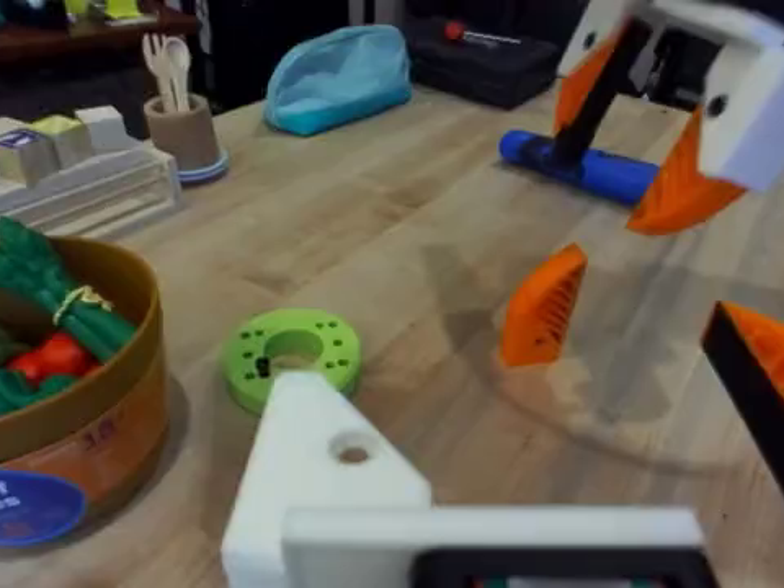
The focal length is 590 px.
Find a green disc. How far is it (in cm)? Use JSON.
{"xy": [291, 337], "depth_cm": 39.9}
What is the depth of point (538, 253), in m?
0.536
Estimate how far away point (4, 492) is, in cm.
24.7
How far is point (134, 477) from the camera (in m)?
0.301
